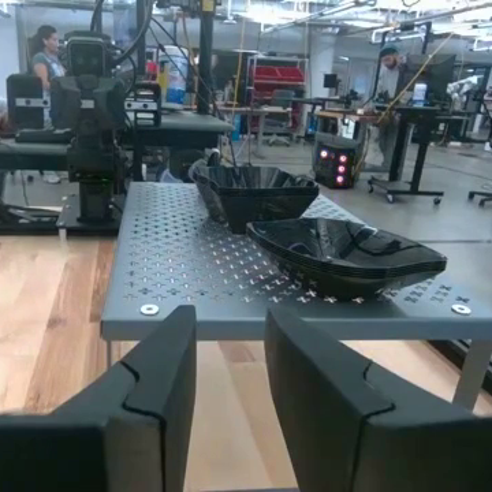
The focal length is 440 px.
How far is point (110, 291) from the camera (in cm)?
24.1
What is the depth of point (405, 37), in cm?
452.2
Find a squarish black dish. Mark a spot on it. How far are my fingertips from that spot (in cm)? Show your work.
Where the fingertips would meet: pixel (231, 322), depth ~ 10.9 cm
Squarish black dish: pixel (248, 193), depth ~ 33.5 cm
Forward = object depth - fingertip depth = 33.5 - 10.9 = 22.6 cm
Right of the fingertips ~ 3.4 cm
Down from the fingertips ~ -5.9 cm
Total distance = sqrt(forward**2 + right**2 + down**2) = sqrt(22.6**2 + 3.4**2 + (-5.9)**2) = 23.6 cm
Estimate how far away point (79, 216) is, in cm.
75.1
